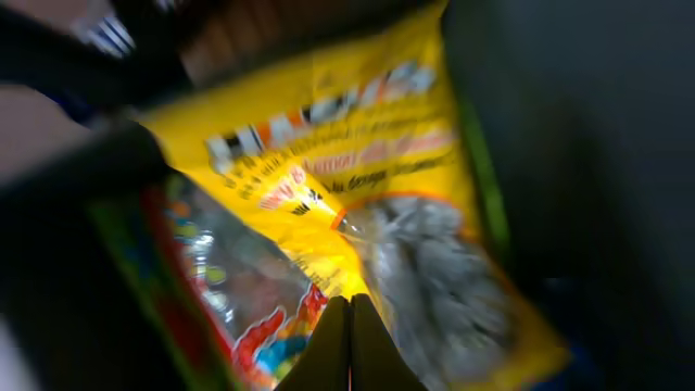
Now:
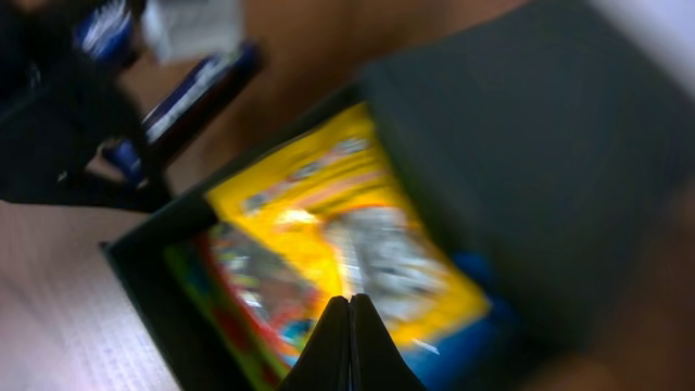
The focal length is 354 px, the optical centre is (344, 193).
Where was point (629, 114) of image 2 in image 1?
out of view
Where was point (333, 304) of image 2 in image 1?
on the gripper
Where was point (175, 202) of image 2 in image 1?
moved
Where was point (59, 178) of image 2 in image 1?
moved
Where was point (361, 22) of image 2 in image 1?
out of view
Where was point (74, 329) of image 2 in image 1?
out of view
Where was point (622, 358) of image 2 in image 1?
out of view
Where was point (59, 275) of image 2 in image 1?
out of view
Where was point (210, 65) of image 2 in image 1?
out of view
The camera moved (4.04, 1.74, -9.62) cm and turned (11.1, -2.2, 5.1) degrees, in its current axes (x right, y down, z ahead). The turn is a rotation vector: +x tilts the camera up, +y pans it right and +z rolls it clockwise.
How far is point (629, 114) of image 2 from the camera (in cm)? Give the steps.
Same point in image 1: out of view, so can't triangulate
Depth ≈ 28.3 cm
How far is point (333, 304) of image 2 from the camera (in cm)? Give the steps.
Same point in image 1: it moves with the camera, so can't triangulate
Depth ≈ 8.6 cm
